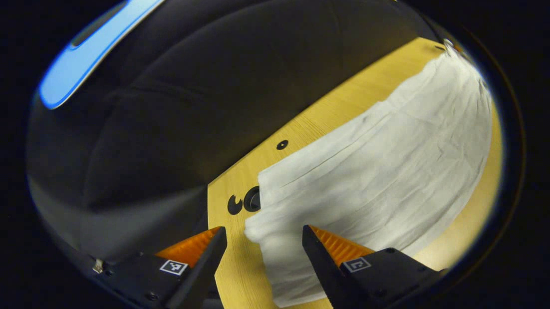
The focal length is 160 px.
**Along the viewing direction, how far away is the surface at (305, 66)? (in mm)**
approximately 235 millimeters

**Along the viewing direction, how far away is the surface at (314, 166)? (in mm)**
approximately 246 millimeters

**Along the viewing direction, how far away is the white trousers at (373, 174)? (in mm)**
approximately 178 millimeters

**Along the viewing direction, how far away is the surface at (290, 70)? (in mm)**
approximately 232 millimeters

